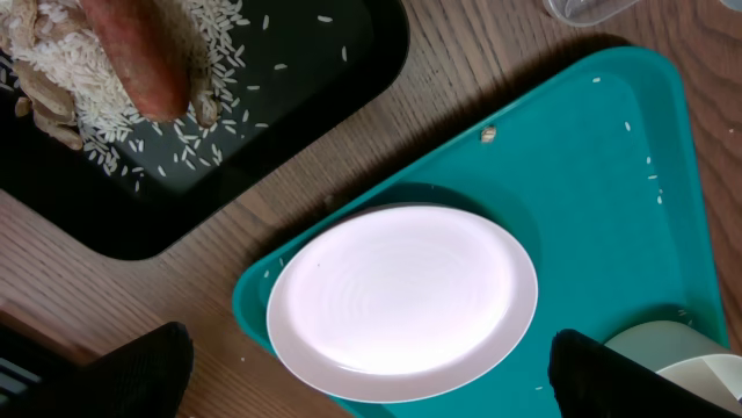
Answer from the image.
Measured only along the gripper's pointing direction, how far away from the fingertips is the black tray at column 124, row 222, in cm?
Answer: 11.1 centimetres.
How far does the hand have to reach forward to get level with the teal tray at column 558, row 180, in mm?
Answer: 154 millimetres.
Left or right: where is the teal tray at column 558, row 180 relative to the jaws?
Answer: Right.
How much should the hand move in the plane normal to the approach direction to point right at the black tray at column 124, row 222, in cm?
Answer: 13.6 centimetres to the left and 2.4 centimetres down.
